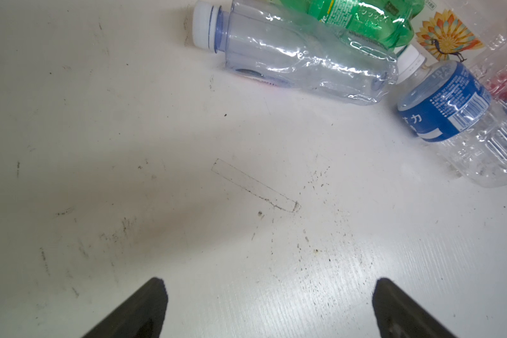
### If the white cap at (x=206, y=11) slides right in the image, does the sideways gap between it and the green bottle at (x=374, y=7) get smaller?
yes

### Suppose a hand passes sideways just in front of the lens, blocking the white cap at (x=206, y=11) later than the green bottle at (x=374, y=7). From which side, left or right, did it enter?
right

